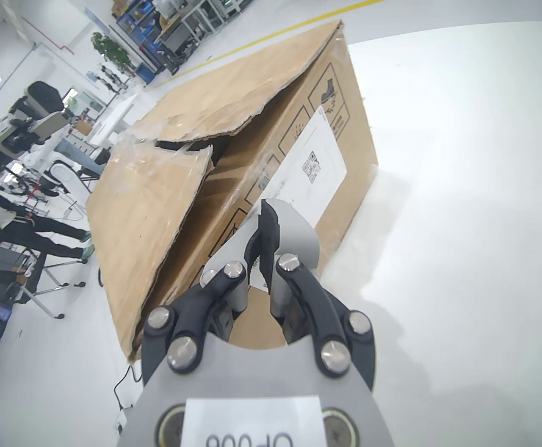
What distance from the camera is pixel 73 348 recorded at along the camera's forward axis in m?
1.65

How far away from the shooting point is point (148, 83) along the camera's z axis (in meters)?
5.52

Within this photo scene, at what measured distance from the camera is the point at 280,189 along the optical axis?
14.4 centimetres

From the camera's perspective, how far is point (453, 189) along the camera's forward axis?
0.18m

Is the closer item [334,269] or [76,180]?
[334,269]

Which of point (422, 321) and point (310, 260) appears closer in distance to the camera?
point (310, 260)

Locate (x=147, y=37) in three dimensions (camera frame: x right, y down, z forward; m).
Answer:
(-2.640, -4.257, 4.450)

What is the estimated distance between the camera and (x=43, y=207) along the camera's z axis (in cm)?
454.3

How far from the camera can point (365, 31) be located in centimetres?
136.4

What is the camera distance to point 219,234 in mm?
122

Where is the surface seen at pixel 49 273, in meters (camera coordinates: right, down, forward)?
(-2.472, 0.652, 2.243)

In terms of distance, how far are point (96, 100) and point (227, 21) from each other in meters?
4.40

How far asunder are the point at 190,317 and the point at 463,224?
0.761 ft

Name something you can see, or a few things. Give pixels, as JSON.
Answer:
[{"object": "cardboard box", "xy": [203, 139]}]

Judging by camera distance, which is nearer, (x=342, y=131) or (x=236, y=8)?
(x=342, y=131)

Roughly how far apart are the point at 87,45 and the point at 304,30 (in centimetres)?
643.5

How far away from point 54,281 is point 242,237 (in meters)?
3.32

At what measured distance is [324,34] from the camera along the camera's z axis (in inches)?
5.41
